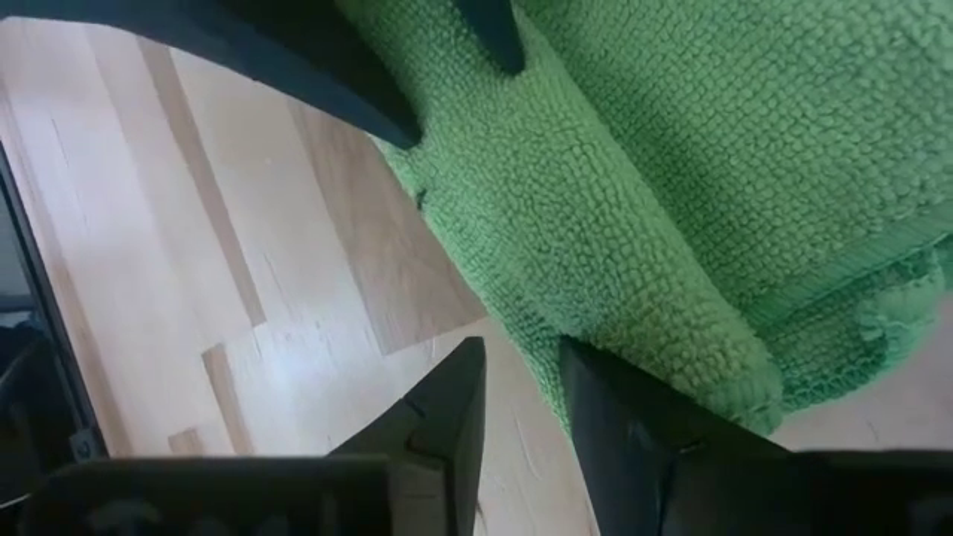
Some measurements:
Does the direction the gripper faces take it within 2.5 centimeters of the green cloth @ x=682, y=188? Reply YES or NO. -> NO
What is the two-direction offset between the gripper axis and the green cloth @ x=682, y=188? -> 3.3 centimeters to the right, then 3.6 centimeters up
